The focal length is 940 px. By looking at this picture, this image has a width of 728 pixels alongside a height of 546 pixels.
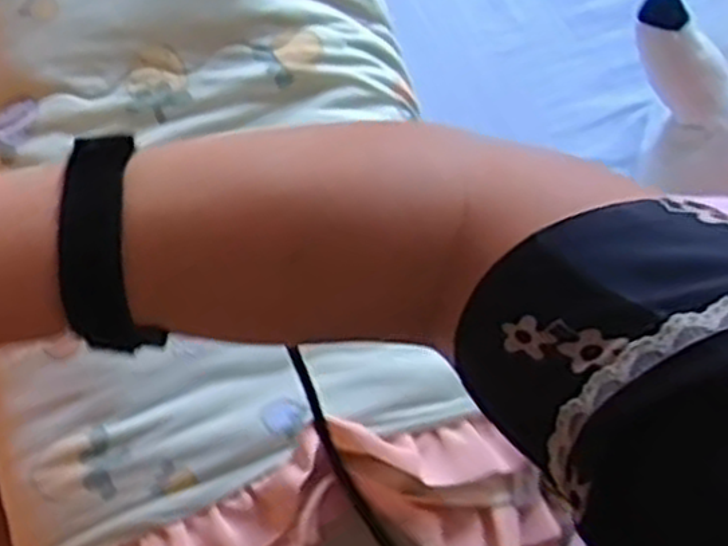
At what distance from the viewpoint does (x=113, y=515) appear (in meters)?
0.439

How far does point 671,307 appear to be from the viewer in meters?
0.258

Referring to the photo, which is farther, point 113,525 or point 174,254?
point 113,525

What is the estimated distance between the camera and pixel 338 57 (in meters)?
0.539

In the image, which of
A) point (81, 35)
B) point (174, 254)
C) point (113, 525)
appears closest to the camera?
point (174, 254)

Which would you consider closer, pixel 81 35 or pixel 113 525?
pixel 113 525

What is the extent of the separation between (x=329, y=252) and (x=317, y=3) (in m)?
0.285

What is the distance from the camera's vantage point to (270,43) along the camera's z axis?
523mm

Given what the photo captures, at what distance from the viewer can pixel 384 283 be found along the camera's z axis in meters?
0.304

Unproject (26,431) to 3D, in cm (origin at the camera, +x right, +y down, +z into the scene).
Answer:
(-16.8, 7.8, 44.8)

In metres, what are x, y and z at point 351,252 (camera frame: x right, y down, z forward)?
(-0.006, -0.007, 0.298)

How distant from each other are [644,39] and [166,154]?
0.473 meters

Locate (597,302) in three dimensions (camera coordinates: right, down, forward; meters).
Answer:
(0.059, 0.007, 0.267)

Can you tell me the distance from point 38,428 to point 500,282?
0.264 m

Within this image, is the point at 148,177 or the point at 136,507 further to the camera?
the point at 136,507

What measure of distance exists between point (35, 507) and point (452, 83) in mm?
533

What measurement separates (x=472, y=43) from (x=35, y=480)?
0.554 m

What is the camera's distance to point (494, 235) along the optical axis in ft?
0.969

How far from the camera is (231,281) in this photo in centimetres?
31.0

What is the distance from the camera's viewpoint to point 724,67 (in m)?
0.689

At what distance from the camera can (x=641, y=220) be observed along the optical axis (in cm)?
28.4

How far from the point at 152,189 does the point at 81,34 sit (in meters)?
0.223

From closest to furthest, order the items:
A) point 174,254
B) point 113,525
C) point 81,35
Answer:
point 174,254, point 113,525, point 81,35
